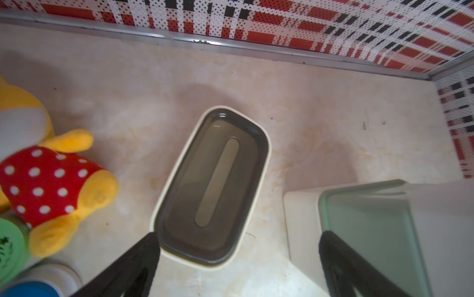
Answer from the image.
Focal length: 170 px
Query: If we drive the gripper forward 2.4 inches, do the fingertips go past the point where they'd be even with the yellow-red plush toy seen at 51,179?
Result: Nope
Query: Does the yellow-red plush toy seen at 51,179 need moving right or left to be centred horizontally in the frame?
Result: Right
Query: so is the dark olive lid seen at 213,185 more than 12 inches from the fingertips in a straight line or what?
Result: Nope
